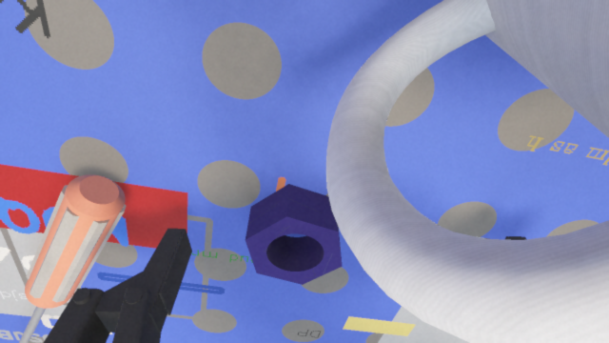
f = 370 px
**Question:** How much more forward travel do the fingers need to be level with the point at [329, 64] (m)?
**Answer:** 0.017 meters

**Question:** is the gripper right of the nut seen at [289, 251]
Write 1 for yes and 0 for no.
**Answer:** 1

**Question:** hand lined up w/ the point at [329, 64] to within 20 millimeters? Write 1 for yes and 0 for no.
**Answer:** 0

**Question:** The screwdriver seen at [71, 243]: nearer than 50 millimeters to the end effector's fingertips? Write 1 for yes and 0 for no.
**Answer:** 0

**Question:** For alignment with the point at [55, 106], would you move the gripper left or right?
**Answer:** Left

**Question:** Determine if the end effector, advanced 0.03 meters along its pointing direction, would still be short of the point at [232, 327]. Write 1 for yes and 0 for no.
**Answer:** 0

